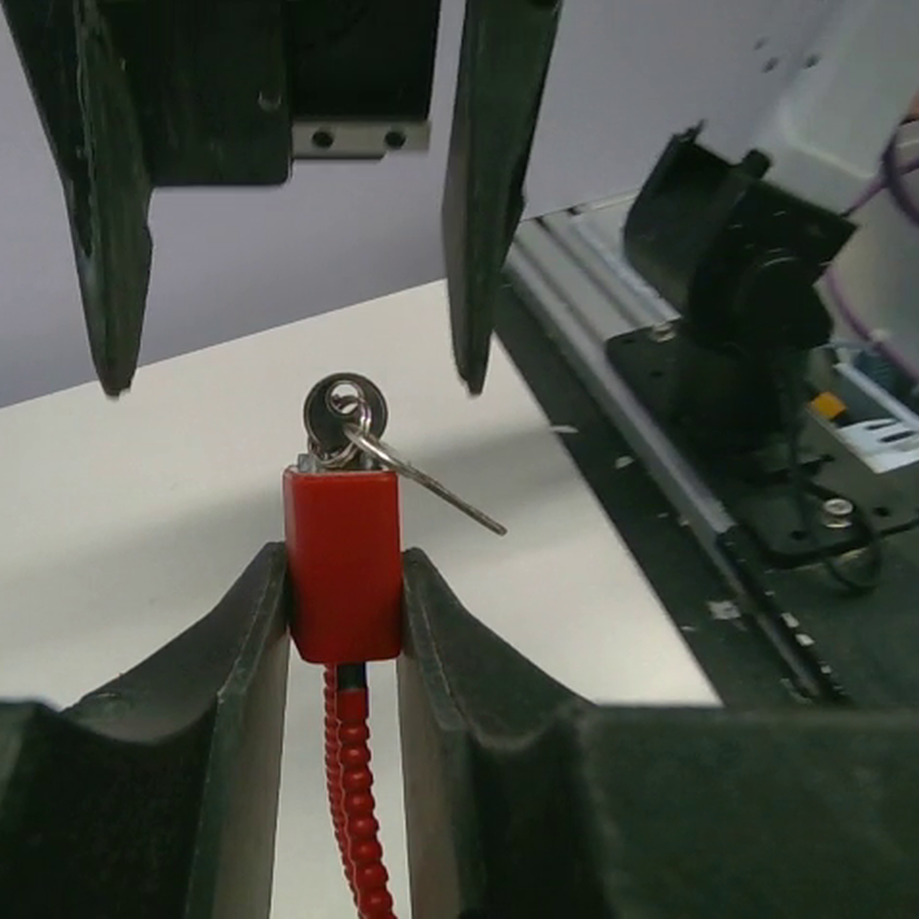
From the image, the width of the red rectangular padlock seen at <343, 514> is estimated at 1.8 centimeters.
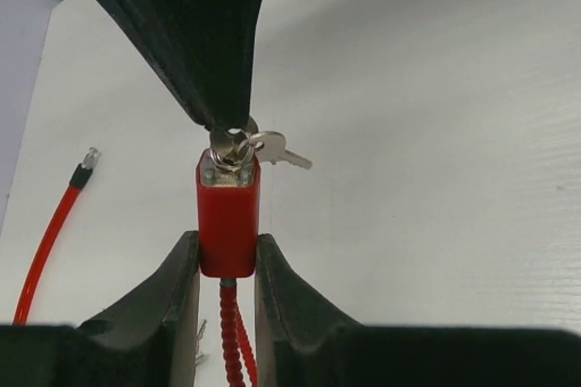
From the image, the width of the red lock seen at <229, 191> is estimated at 1.7 centimeters.
